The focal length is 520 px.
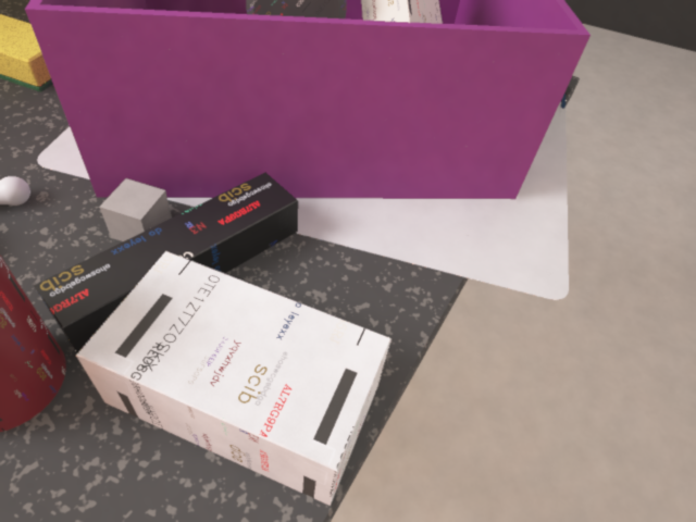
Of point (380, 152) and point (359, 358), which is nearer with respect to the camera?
point (359, 358)

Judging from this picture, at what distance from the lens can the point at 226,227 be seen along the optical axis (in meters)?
0.412

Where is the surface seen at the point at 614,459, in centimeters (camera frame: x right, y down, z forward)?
(64.5, 48.0, 126.3)

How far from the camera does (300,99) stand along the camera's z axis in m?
0.415

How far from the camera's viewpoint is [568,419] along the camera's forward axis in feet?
4.330

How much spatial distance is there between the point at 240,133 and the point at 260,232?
0.085 metres

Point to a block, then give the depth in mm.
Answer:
(134, 209), 420 mm

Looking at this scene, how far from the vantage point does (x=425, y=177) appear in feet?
1.613

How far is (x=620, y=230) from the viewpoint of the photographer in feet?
5.862

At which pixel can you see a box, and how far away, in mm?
(239, 372), 306 mm

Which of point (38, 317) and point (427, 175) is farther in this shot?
point (427, 175)

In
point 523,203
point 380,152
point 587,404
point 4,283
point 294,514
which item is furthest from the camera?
point 587,404

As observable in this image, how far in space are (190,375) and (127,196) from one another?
0.196m

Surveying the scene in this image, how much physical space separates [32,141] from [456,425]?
1.092 meters

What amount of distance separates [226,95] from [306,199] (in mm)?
127

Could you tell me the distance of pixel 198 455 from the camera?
0.338m

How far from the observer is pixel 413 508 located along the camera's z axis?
115.0 cm

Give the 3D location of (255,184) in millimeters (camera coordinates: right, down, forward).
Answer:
(-79, -65, 446)

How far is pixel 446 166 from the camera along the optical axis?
1.586ft
